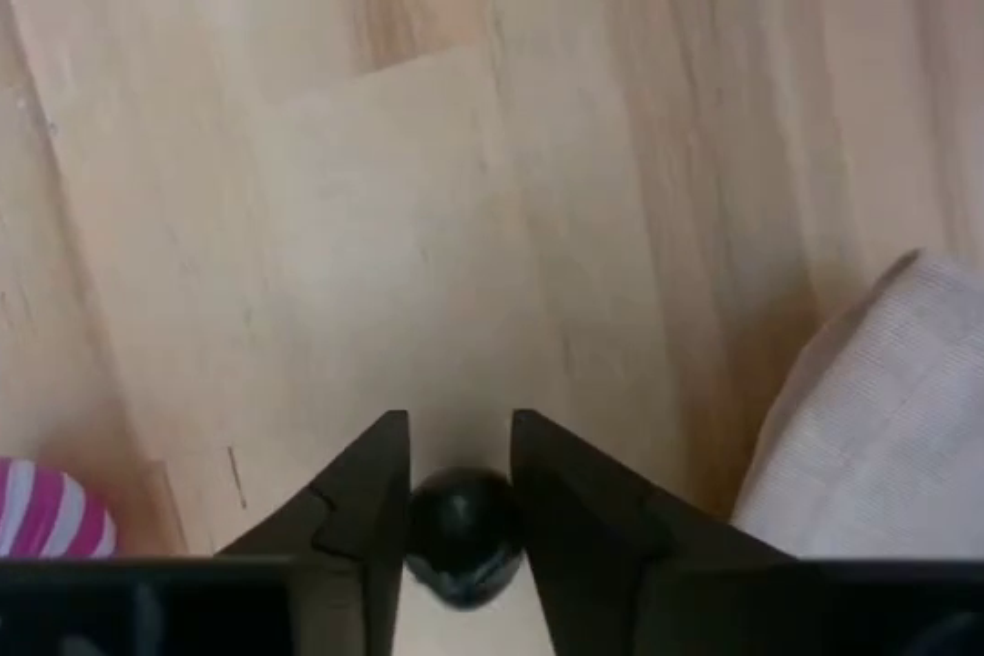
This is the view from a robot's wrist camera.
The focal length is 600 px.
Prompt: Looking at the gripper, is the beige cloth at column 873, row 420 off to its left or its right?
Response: right

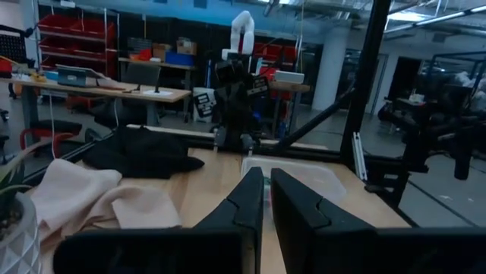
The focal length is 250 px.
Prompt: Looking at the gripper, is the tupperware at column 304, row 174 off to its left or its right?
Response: right

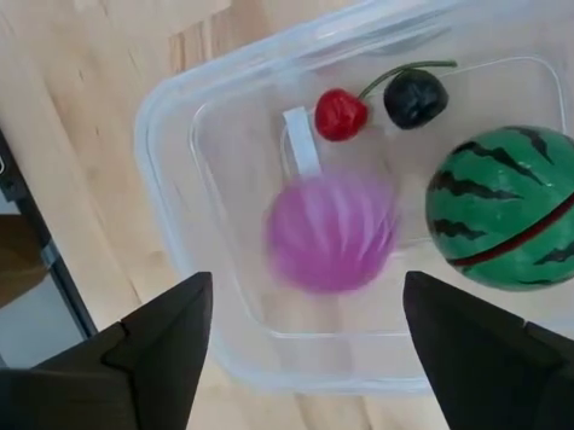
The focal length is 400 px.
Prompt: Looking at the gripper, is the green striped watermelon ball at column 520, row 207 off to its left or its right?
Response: right

